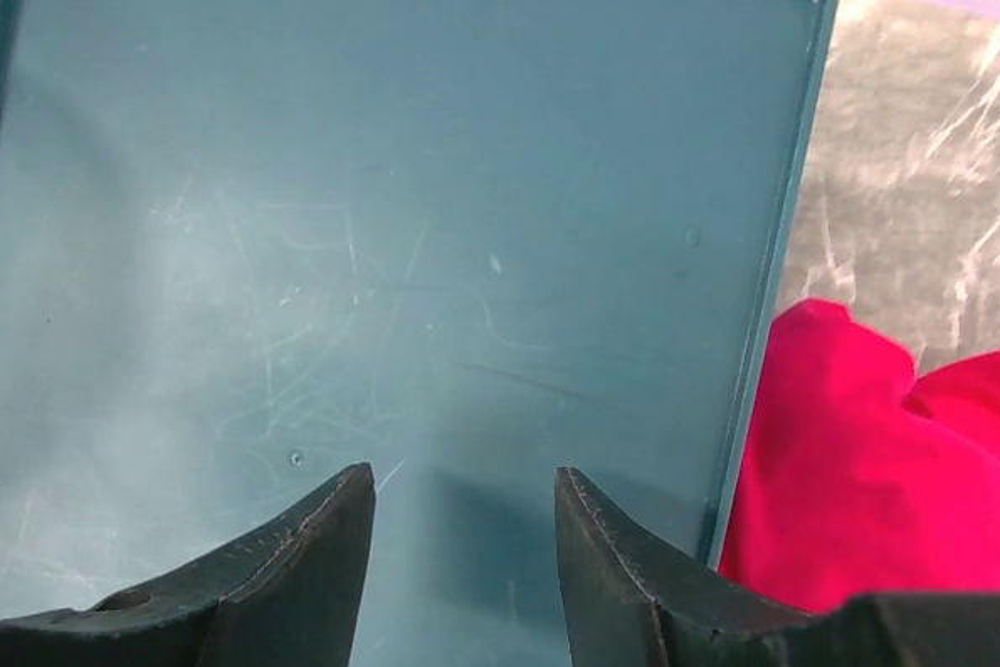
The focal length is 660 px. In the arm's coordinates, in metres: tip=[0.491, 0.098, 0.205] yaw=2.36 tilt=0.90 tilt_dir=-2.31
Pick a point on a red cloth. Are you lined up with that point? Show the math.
Red cloth: at (871, 488)
Going straight down, the gripper lands at: (471, 470)
Gap right in the picture ≈ 0.152 m
Gap up in the picture ≈ -0.014 m
Picture right, in the arm's axes = (cos(yaw), sin(yaw)) = (cos(2.36), sin(2.36)) = (-0.710, 0.704)
Picture up, in the arm's axes = (-sin(yaw), cos(yaw)) = (-0.704, -0.710)
Move = gap right · picture right + gap up · picture up = 0.152 · (-0.710, 0.704) + (-0.014) · (-0.704, -0.710) = (-0.098, 0.117) m
New position = tip + move = (0.491, 0.098) + (-0.098, 0.117) = (0.393, 0.215) m
Length of the move = √((-0.098)² + 0.117²) = 0.153 m
Lined up (within 0.02 m)? 0.153 ≥ 0.02, so no
